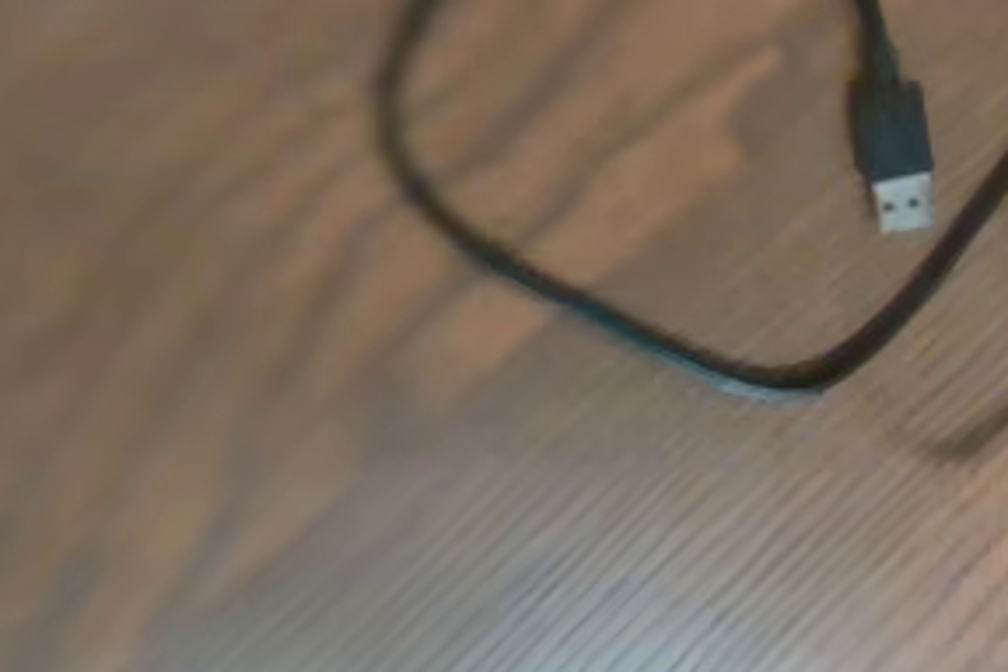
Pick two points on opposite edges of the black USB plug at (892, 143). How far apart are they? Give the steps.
Real size ≈ 3.4 cm
Edges: (883, 87), (906, 228)
Apparent size = √((906 - 883)² + (228 - 87)²) = 143 px
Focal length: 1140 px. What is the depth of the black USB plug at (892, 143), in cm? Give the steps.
Depth = focal length × real size / apparent size = 1140 × 3.4 / 143 = 27.1 cm
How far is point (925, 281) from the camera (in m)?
0.28
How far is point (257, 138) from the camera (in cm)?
25.9
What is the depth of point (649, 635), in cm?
28.2
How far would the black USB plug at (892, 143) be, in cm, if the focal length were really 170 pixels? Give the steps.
Depth = focal length × real size / apparent size = 170 × 3.4 / 143 = 4.0 cm
